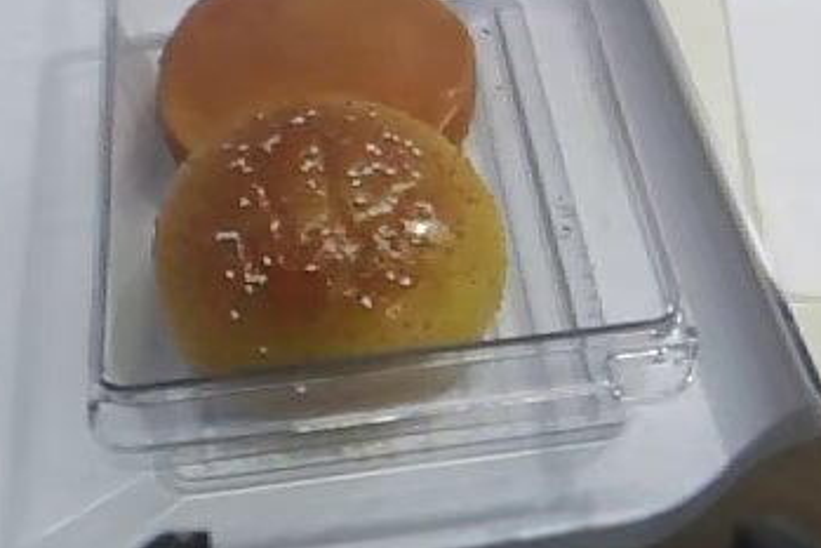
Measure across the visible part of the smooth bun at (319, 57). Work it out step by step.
Physical size ≈ 9.4 cm
Edge pixels: (161, 67), (473, 49)
Apparent size = √((473 − 161)² + (67 − 49)²) = 313 px
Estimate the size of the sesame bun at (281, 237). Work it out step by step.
Physical size ≈ 8.6 cm
Edge pixels: (156, 254), (496, 208)
Apparent size = √((496 − 156)² + (254 − 208)²) = 343 px
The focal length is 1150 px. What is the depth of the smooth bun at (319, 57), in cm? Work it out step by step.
Depth = focal length × physical size ÷ apparent size = 1150 × 9.4 ÷ 313 = 34.5 cm
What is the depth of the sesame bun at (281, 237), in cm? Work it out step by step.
Depth = focal length × physical size ÷ apparent size = 1150 × 8.6 ÷ 343 = 28.8 cm
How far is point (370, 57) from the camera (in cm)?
34.5
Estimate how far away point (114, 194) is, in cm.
35.0
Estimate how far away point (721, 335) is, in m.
0.320
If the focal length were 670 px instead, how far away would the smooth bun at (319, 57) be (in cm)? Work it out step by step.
Depth = focal length × physical size ÷ apparent size = 670 × 9.4 ÷ 313 = 20.1 cm
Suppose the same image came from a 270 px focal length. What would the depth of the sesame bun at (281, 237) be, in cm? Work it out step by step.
Depth = focal length × physical size ÷ apparent size = 270 × 8.6 ÷ 343 = 6.8 cm
